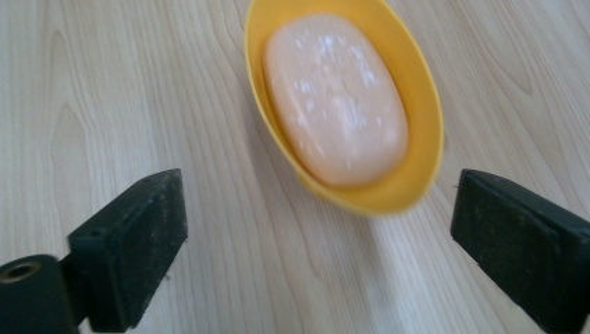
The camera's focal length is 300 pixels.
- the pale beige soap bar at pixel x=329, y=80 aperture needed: 54 millimeters
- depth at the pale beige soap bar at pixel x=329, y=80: 138 millimeters
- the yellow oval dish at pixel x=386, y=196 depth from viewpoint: 127 millimeters
